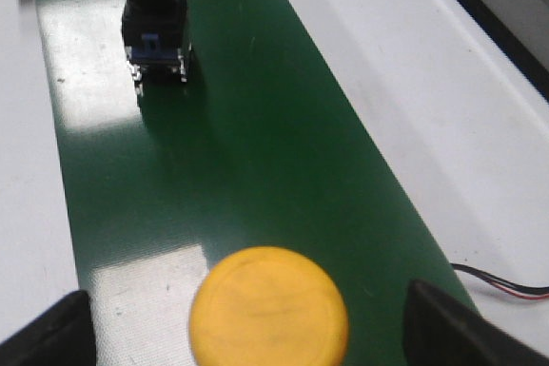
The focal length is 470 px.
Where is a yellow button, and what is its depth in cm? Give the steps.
Pixel: (270, 327)
Edges: (196, 293), (340, 365)
Size in pixels = √((340 - 196)² + (365 - 293)²) = 161 px
Real size ≈ 3.9 cm
Distance from the camera = focal length × real size / size in pixels = 470 × 3.9 / 161 = 11.4 cm
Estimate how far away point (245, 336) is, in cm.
11.2
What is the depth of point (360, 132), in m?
0.23
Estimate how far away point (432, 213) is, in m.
0.29
